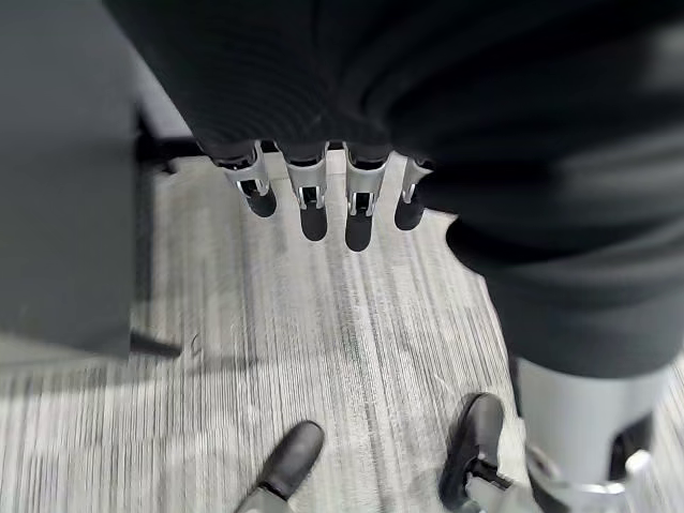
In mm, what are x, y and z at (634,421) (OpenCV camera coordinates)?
(92, 52, 101)

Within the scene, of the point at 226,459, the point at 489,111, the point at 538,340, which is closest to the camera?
the point at 489,111

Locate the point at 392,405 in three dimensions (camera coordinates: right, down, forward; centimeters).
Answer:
(9.5, 28.0, 61.2)

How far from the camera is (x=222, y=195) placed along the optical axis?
74.9 centimetres

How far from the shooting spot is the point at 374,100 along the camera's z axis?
6.6 centimetres

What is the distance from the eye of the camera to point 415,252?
2.397ft

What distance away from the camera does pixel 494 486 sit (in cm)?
46.3

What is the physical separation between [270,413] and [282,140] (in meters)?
0.598

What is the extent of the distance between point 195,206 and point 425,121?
75.4 centimetres

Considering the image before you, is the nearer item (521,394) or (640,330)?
(640,330)

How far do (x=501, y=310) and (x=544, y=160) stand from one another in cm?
5.0

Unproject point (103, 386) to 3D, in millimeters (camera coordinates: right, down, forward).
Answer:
(-421, 230, 592)

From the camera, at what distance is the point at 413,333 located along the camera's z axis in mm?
665

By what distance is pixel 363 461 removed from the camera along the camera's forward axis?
1.883 feet

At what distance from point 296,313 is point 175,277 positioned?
251mm

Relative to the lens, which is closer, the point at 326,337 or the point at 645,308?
the point at 645,308

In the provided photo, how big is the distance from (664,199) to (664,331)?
34mm

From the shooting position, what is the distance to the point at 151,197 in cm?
74.1

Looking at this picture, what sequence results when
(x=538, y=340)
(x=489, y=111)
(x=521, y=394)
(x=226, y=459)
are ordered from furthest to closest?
(x=226, y=459), (x=521, y=394), (x=538, y=340), (x=489, y=111)

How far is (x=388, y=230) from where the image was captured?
0.745 m

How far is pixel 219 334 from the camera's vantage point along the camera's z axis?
63.9 cm

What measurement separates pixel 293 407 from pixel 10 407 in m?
0.482

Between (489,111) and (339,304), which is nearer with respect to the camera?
(489,111)
